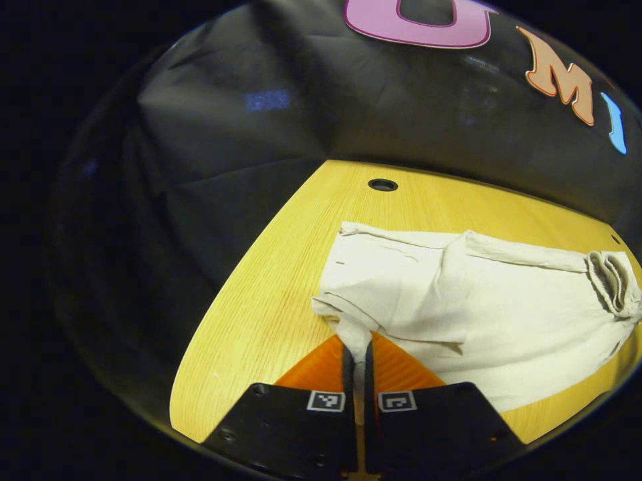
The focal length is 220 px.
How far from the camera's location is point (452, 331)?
0.12 metres

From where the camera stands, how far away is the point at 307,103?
1.113 ft

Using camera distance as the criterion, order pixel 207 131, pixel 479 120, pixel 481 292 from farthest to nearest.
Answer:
1. pixel 207 131
2. pixel 479 120
3. pixel 481 292

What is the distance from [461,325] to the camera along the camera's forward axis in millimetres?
127

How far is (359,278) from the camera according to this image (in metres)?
0.18

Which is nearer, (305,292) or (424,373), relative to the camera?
(424,373)

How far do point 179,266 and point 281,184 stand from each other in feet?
1.35

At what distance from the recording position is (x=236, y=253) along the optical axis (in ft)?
1.95

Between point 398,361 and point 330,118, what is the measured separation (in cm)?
44.3

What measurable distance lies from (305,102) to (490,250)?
0.42 metres

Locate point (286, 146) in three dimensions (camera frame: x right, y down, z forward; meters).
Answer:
(-0.081, -0.225, 0.414)

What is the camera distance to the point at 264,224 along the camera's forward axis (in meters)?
0.54

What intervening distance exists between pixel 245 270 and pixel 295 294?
0.199 ft

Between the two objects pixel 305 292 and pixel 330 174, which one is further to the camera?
pixel 330 174

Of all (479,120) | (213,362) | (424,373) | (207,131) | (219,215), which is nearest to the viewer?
(424,373)

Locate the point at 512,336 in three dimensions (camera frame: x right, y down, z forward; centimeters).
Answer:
(15.1, 9.1, 10.4)

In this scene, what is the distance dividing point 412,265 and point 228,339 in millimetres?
178

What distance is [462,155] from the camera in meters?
0.35

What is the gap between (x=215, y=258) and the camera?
592 mm

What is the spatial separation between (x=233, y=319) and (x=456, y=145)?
0.50 m

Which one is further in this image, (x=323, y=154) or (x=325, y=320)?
(x=323, y=154)

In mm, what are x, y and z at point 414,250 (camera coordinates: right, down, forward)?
(97, 11, 209)

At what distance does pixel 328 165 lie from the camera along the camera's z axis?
17.32 inches
